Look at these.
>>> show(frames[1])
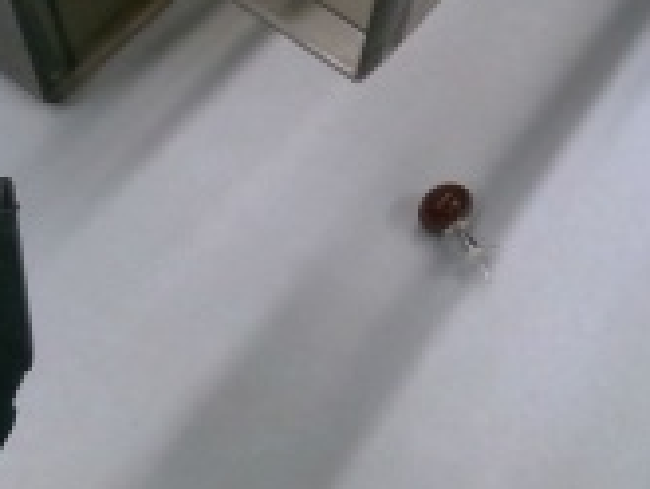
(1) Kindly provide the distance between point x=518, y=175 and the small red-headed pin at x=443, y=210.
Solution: 25 mm
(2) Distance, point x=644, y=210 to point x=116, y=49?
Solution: 120 mm
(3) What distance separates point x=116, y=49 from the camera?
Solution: 189 mm
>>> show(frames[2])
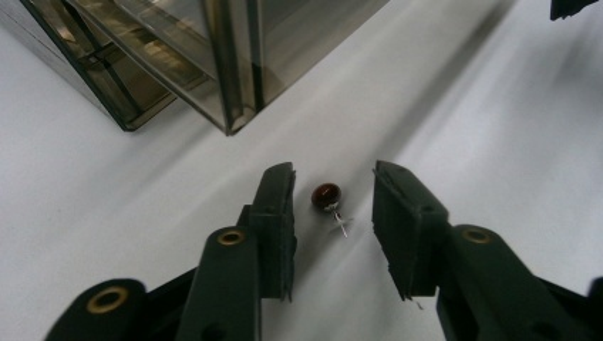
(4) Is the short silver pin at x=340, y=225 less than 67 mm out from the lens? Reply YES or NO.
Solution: NO
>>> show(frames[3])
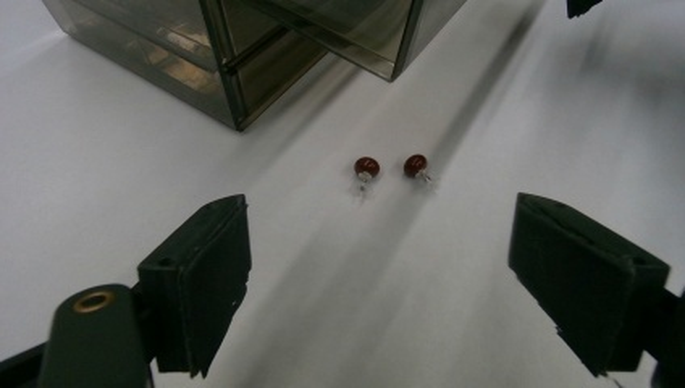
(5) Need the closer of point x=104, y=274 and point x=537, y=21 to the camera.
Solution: Point x=104, y=274
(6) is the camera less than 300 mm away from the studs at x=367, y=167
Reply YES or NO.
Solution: YES
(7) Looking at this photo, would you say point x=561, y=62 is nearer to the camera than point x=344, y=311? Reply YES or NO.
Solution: NO
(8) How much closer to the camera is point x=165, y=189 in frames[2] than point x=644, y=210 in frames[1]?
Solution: 62 mm
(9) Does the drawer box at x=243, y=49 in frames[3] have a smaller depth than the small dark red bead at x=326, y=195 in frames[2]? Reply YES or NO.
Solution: NO
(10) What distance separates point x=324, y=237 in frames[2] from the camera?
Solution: 114 mm
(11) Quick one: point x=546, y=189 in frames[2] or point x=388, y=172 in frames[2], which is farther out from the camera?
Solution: Point x=546, y=189 in frames[2]
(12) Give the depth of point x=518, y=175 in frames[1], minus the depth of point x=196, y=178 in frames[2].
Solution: 60 mm
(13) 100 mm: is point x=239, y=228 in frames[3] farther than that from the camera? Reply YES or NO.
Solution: NO
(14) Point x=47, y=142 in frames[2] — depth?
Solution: 126 mm
